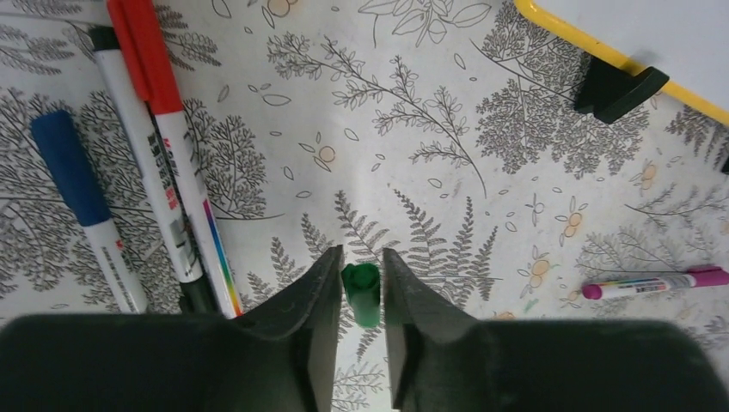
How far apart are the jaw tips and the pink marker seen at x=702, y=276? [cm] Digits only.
28.9
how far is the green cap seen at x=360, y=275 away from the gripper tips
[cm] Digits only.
2.4
